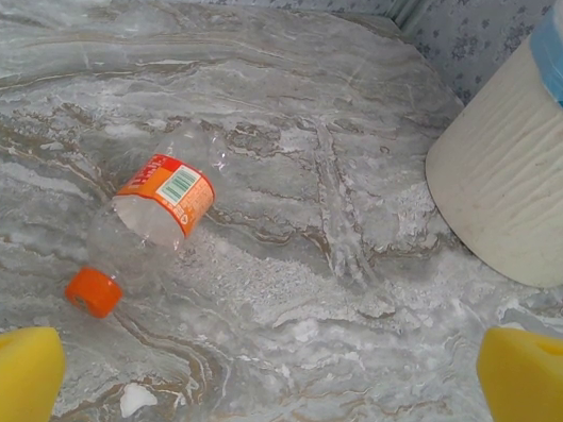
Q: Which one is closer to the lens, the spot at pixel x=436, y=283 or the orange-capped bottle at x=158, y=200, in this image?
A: the orange-capped bottle at x=158, y=200
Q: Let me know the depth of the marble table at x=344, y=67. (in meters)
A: around 0.57m
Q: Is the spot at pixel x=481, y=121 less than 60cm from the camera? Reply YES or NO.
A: YES
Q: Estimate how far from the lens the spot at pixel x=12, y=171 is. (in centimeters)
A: around 30cm
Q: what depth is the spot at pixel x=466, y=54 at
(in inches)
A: around 28in
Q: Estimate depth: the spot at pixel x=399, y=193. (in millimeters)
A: around 467mm
